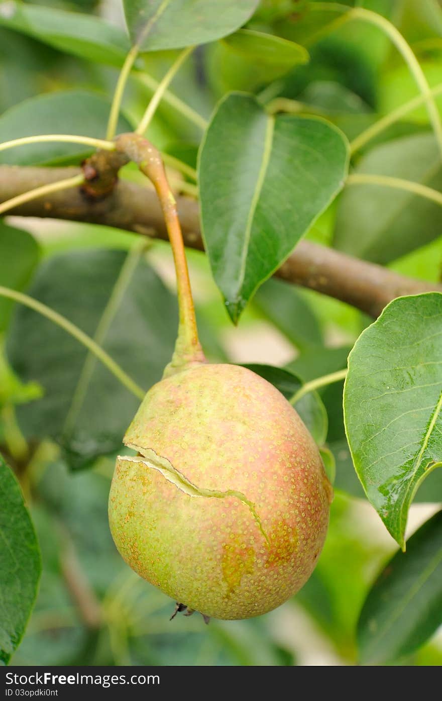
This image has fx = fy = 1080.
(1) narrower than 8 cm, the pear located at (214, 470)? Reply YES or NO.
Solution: YES
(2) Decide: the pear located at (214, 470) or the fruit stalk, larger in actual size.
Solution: The pear
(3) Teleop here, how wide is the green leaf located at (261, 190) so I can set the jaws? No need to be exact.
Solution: 4 cm
